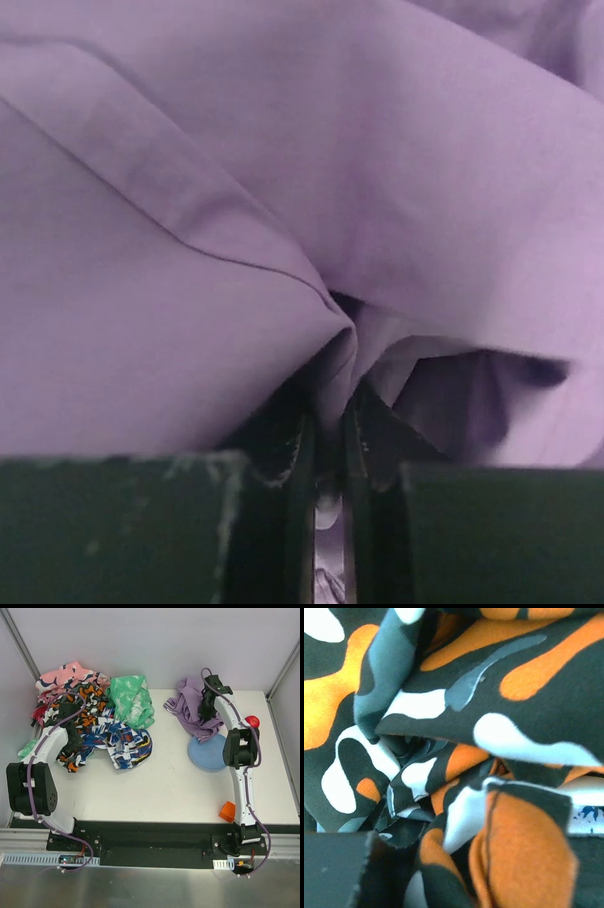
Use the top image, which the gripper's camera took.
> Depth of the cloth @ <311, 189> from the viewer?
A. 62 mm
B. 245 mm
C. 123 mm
C
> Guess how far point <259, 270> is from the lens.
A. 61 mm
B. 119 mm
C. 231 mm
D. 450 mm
B
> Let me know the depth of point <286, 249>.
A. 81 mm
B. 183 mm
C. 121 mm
C
